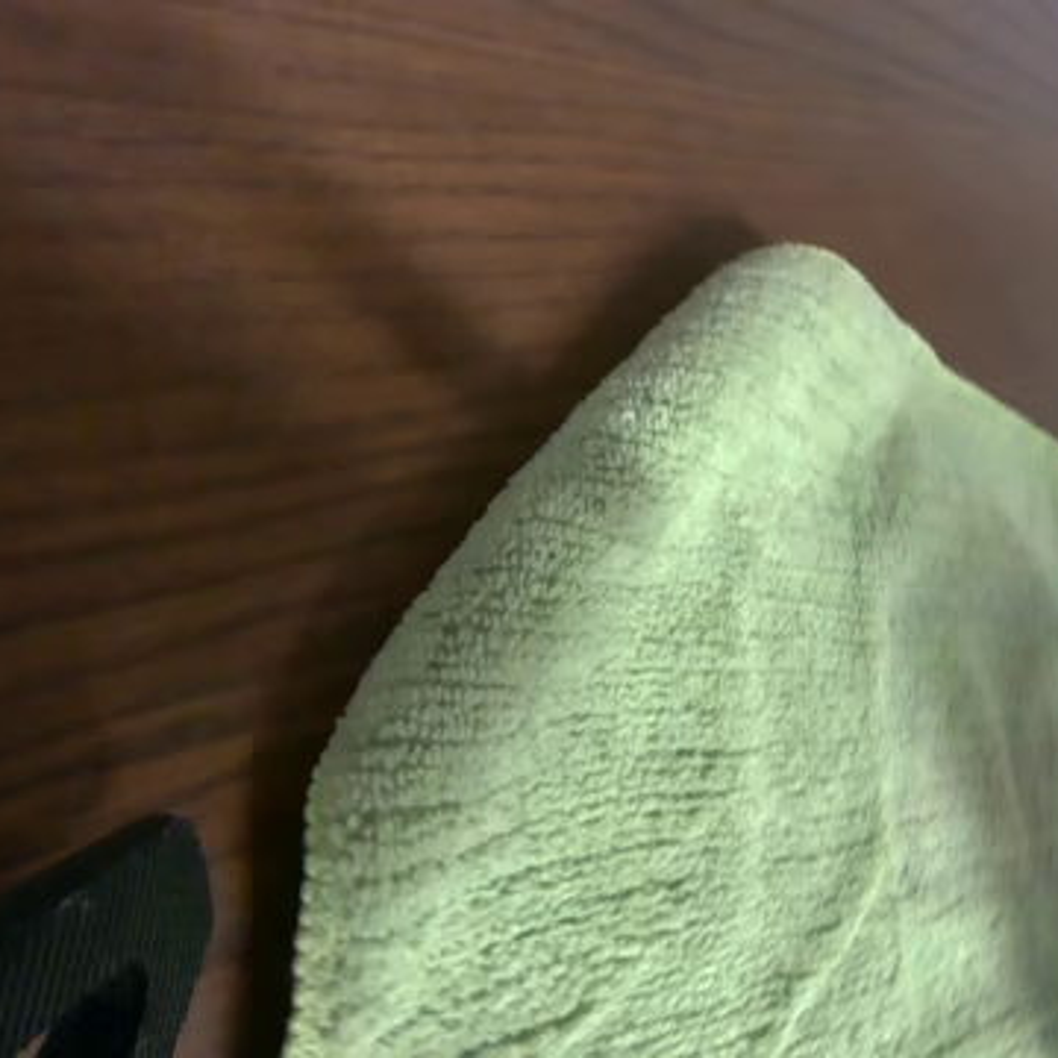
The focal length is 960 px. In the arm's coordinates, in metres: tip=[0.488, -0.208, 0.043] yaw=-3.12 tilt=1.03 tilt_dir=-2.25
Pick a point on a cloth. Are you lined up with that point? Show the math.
Cloth: at (718, 792)
Where the gripper would land, going straight down: (376, 845)
Error right in the image ≈ 0.067 m
Error up in the image ≈ 0.007 m
Image right, in the arm's axes = (cos(yaw), sin(yaw)) = (cos(-3.12), sin(-3.12)) = (-1.000, -0.022)
Image up, in the arm's axes = (-sin(yaw), cos(yaw)) = (0.022, -1.000)
Move = error right × image right + error up × image up = 0.067 × (-1.000, -0.022) + 0.007 × (0.022, -1.000) = (-0.067, -0.008) m
New position = tip + move = (0.488, -0.208) + (-0.067, -0.008) = (0.421, -0.216) m
Distance to move = √((-0.067)² + (-0.008)²) = 0.067 m
Lined up (within 0.02 m)? 0.067 ≥ 0.02, so no
